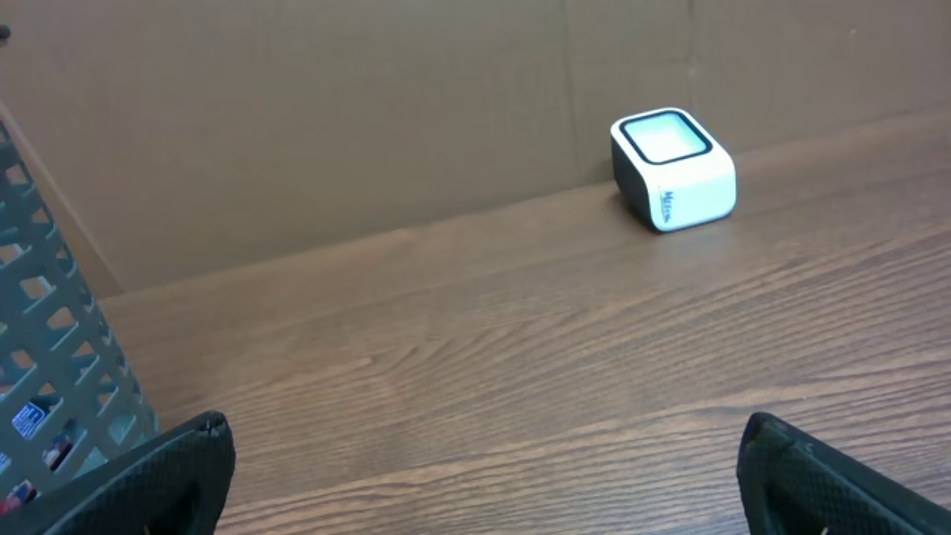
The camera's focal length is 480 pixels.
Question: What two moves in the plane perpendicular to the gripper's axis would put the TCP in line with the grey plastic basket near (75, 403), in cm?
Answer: left 20.4 cm, down 9.6 cm

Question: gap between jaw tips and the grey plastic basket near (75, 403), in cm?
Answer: ~25.4 cm

